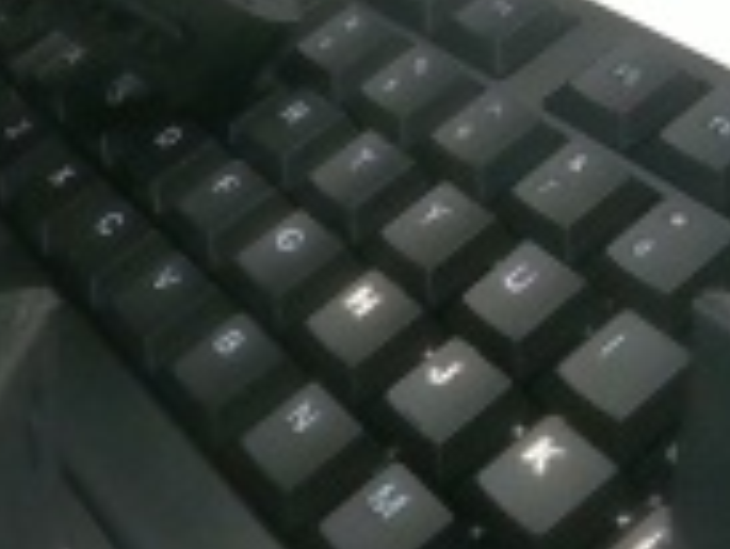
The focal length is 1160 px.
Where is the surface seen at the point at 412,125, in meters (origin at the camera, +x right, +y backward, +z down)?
(0.008, -0.198, -0.025)

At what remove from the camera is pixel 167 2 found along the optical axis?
0.199 metres

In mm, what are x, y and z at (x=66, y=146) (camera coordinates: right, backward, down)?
(-58, -221, -25)

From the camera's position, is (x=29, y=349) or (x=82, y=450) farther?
(x=82, y=450)

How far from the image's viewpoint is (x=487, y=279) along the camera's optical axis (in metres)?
0.173

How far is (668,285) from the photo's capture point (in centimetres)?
16.5

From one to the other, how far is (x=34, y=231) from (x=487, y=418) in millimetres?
93

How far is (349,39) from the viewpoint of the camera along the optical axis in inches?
8.43

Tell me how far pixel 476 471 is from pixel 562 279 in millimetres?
33

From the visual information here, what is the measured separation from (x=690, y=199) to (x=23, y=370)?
116mm

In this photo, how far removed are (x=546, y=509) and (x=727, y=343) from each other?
0.058 m

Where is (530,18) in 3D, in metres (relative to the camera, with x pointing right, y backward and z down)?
(0.028, -0.206, -0.044)

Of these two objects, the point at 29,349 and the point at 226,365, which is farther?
the point at 226,365

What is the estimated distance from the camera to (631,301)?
0.169m

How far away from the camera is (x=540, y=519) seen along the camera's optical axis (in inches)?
5.78

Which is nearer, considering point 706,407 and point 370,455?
point 706,407

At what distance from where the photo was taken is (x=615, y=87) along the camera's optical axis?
19.1 centimetres

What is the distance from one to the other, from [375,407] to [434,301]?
0.065 feet

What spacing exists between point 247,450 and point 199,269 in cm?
4.2

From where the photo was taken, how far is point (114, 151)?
212mm

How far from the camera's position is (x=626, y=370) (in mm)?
158
